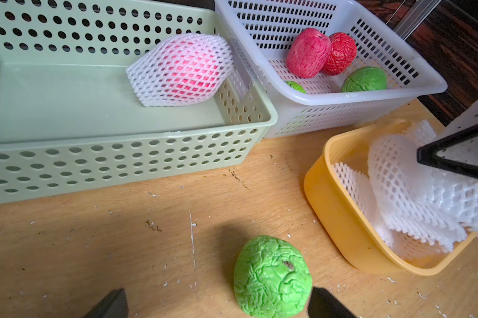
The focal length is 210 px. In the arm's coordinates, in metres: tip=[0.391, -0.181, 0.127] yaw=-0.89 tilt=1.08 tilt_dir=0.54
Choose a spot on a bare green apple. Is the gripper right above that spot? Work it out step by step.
Bare green apple: pixel (272, 279)
Where the gripper would land: (179, 316)
Error right in the image ≈ 0.062 m
Error up in the image ≈ 0.021 m
Image right, in the arm's axes = (cos(yaw), sin(yaw)) = (cos(-0.89), sin(-0.89)) = (0.629, -0.777)
Image up, in the arm's axes = (-sin(yaw), cos(yaw)) = (0.777, 0.629)
Move = error right * image right + error up * image up = 0.062 * (0.629, -0.777) + 0.021 * (0.777, 0.629) = (0.055, -0.035) m
New position = tip + move = (0.391, -0.181) + (0.055, -0.035) = (0.446, -0.216) m
Length of the move = sqrt(0.055^2 + (-0.035)^2) = 0.065 m
Lined up (within 0.02 m)? 0.065 >= 0.02, so no
